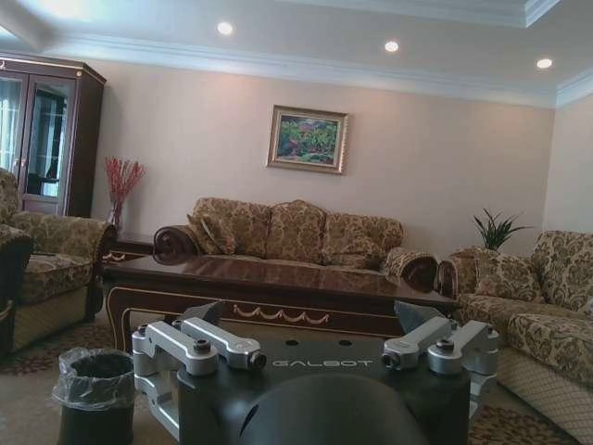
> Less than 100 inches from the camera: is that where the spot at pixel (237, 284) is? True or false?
true
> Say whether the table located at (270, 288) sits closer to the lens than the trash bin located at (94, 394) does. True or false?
false
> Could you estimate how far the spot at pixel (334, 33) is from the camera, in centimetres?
About 324.7 centimetres from the camera.
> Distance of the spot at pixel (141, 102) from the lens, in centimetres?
378.2 centimetres or so.
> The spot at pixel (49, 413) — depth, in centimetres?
About 133.0 centimetres from the camera.
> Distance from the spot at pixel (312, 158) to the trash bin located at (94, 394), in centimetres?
roughly 306.0 centimetres
